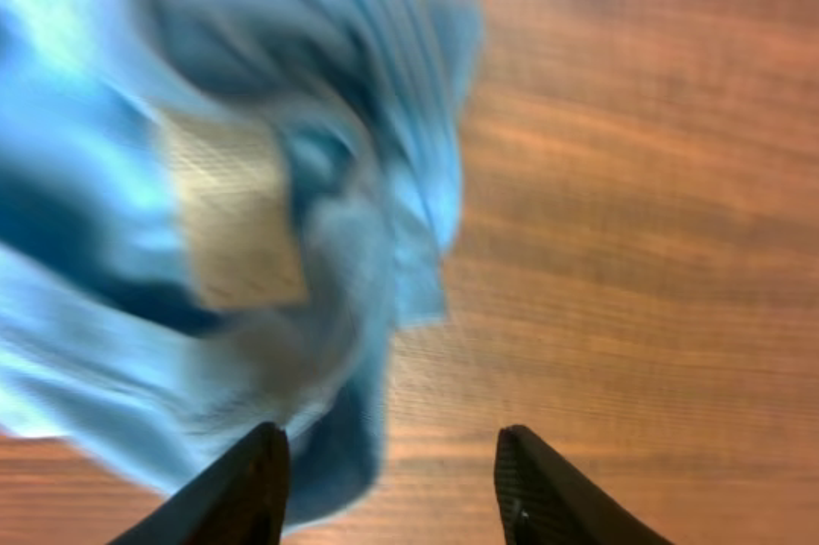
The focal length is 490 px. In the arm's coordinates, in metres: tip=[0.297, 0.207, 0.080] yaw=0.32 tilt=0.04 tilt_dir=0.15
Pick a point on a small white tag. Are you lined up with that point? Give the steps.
Small white tag: pixel (228, 173)
Where the gripper would land: (382, 267)
Error right in the image ≈ -0.048 m
Error up in the image ≈ 0.033 m
Image right, in the arm's axes = (cos(yaw), sin(yaw)) = (cos(0.32), sin(0.32)) = (0.949, 0.315)
Image up, in the arm's axes = (-sin(yaw), cos(yaw)) = (-0.315, 0.949)
Move = error right · image right + error up · image up = -0.048 · (0.949, 0.315) + 0.033 · (-0.315, 0.949) = (-0.056, 0.016) m
Target = tip + move = (0.297, 0.207) + (-0.056, 0.016) = (0.241, 0.223) m
Distance to move = √((-0.056)² + 0.016²) = 0.058 m
Lined up (within 0.02 m)? 0.058 ≥ 0.02, so no
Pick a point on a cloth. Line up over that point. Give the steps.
Cloth: pixel (69, 342)
Where the gripper would land: (382, 267)
Error right in the image ≈ -0.110 m
Error up in the image ≈ -0.025 m
Image right, in the arm's axes = (cos(yaw), sin(yaw)) = (cos(0.32), sin(0.32)) = (0.949, 0.315)
Image up, in the arm's axes = (-sin(yaw), cos(yaw)) = (-0.315, 0.949)
Move = error right · image right + error up · image up = -0.110 · (0.949, 0.315) + (-0.025) · (-0.315, 0.949) = (-0.097, -0.058) m
Target = tip + move = (0.297, 0.207) + (-0.097, -0.058) = (0.200, 0.149) m
Distance to move = √((-0.097)² + (-0.058)²) = 0.113 m
Lined up before moving (within 0.02 m)? 0.113 ≥ 0.02, so no
